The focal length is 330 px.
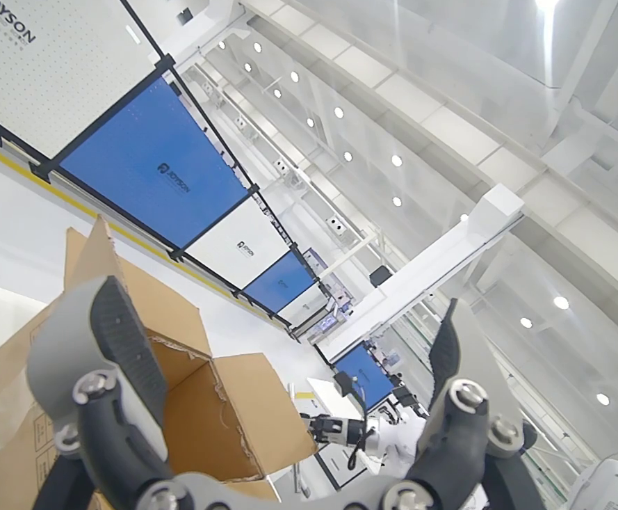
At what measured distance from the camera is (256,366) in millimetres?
667

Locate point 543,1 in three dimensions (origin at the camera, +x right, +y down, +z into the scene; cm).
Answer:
(270.0, -294.1, 390.1)

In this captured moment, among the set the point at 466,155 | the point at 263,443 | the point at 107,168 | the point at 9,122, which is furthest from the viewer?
the point at 466,155

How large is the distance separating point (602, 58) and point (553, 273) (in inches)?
134.77

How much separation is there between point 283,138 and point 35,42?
7.272 m

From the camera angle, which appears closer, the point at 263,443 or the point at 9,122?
the point at 263,443

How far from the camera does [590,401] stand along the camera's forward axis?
22.258 ft

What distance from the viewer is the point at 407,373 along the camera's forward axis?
7.412 metres

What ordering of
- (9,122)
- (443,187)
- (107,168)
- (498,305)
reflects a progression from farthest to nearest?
(498,305)
(443,187)
(107,168)
(9,122)

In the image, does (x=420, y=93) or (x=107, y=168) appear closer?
(x=107, y=168)

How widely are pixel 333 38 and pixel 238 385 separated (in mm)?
7983

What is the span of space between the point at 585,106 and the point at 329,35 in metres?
4.909

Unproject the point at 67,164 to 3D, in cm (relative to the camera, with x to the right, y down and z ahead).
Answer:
(-172.5, -65.6, 228.1)

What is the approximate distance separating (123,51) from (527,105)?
5.268 metres

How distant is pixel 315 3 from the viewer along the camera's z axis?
6.938 m

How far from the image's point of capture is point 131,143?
2457mm

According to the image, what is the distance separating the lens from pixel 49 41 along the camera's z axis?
68.92 inches

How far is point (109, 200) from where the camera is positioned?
2.663m

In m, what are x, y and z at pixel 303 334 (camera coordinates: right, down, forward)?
(-0.096, 1.579, 6.529)

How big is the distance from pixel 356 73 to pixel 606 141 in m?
4.249

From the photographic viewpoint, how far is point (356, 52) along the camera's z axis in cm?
682.5

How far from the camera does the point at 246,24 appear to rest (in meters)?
8.138

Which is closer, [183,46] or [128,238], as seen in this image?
[128,238]
